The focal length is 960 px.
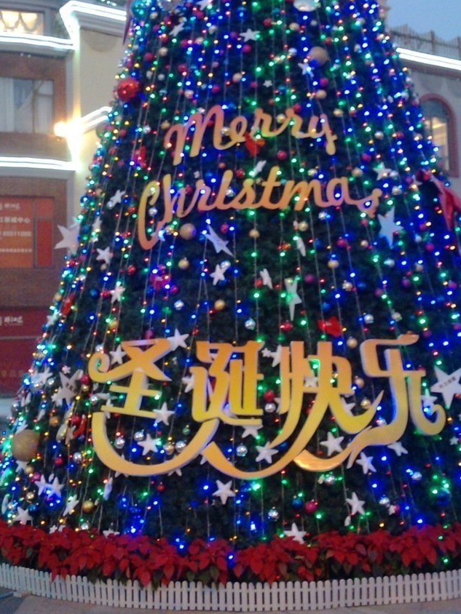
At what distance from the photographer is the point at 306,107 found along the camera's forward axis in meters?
7.27

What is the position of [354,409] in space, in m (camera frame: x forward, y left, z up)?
(6.77, -0.86, -0.71)

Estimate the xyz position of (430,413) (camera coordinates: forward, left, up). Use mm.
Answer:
(6816, -1391, -736)

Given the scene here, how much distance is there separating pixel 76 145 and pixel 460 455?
21.3m

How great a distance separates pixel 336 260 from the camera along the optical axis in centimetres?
701

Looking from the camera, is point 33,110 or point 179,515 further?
point 33,110

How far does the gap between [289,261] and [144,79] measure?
213 centimetres

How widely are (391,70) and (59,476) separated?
4.15 m

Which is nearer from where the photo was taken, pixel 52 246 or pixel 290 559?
pixel 290 559

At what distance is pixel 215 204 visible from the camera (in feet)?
23.3

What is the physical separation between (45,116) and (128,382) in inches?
826

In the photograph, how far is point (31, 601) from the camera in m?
6.80

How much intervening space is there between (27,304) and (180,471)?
1975 cm

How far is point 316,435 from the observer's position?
674cm

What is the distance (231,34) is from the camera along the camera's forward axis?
7.45 metres

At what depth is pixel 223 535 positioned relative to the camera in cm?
661

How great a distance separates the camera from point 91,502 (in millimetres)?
6898

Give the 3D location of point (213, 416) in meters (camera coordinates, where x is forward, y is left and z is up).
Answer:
(6.68, 0.11, -0.74)

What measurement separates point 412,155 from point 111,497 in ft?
11.5

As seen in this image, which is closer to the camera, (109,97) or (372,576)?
(372,576)

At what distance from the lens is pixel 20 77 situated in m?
26.3
